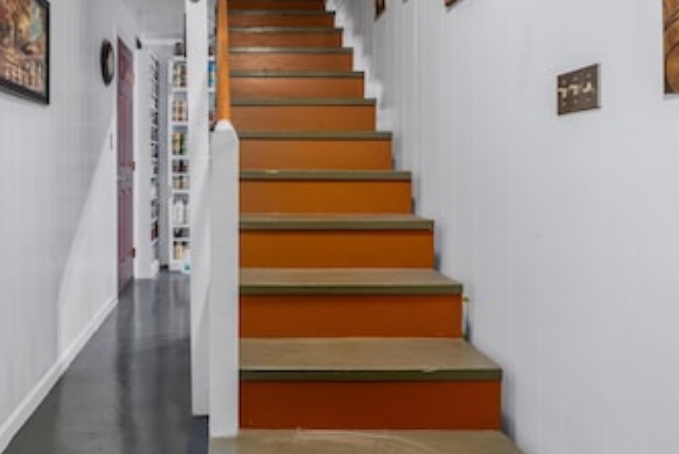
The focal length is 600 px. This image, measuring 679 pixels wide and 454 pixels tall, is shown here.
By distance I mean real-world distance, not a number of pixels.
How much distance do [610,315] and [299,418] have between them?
37.7 inches

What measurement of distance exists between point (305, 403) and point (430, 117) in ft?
4.48

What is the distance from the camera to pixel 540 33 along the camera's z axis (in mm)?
1854

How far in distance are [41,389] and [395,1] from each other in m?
2.58

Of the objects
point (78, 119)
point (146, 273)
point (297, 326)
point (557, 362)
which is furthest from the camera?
point (146, 273)

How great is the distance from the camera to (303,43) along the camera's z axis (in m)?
4.09

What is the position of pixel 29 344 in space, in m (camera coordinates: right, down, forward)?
(-1.34, 0.51, 2.47)

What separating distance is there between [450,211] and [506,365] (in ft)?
2.16

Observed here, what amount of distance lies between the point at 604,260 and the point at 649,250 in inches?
6.1

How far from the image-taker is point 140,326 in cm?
400

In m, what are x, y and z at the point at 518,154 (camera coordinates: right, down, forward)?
(0.54, -0.24, 2.01)

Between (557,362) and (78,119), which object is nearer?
(557,362)

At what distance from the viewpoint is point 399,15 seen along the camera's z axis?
3.07 metres

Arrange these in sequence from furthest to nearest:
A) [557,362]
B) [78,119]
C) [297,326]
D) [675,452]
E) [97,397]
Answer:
[78,119] → [97,397] → [297,326] → [557,362] → [675,452]

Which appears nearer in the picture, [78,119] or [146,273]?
[78,119]

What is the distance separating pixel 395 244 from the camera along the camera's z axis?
2654 millimetres

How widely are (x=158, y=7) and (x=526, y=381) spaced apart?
4122 mm

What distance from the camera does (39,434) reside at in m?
2.31

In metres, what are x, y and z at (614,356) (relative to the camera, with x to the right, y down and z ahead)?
(0.63, 0.30, 1.61)

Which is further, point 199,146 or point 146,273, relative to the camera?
point 146,273

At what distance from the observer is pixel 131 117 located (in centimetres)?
536

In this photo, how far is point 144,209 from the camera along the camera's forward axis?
5.68 m

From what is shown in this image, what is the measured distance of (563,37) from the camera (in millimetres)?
1742
